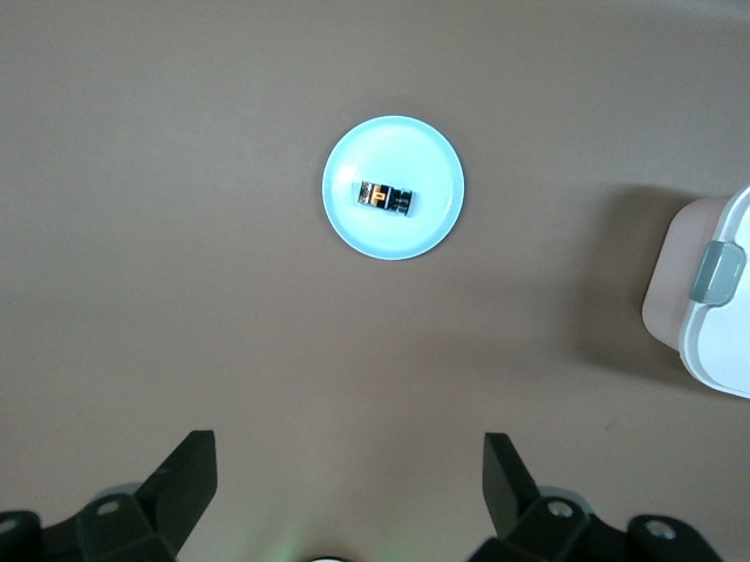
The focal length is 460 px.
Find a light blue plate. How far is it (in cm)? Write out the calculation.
Location: (393, 240)
Edges: (393, 116), (393, 260)
Size in pixels = 260 - 116 = 144 px
True size ≈ 18.7 cm
Depth = focal length · true size / size in pixels = 460 · 18.7 / 144 = 59.7 cm
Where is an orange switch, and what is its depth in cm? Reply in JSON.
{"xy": [386, 197], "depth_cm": 58.3}
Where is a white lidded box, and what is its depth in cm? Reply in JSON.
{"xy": [715, 294], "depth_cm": 46.3}
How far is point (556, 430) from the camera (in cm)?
65.8
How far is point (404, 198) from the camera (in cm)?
59.3
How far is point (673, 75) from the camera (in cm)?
57.6
